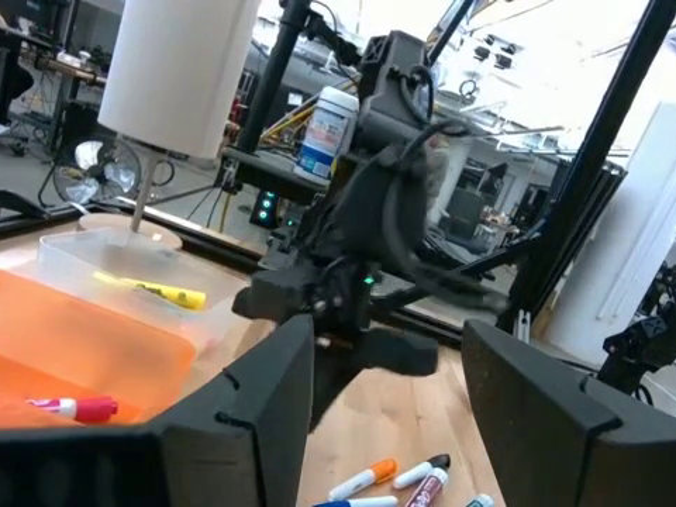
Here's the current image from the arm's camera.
What left-right and up-down translation of the end effector aligns it with the red marker at [92, 410], leaving depth alone? 19.8 cm left, then 16.0 cm down
I want to know how far the white-capped orange marker at [378, 473] is from the camera. 34.7 cm
I need the distance from the fingertips to the orange bin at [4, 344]. 38.8 cm
What's the forward offset of the red marker at [92, 410] from the fingertips along the tool axis? 17.2 cm
Is moving up or moving down in the wrist cam view what aims the gripper at the white-capped orange marker at [378, 473]? down
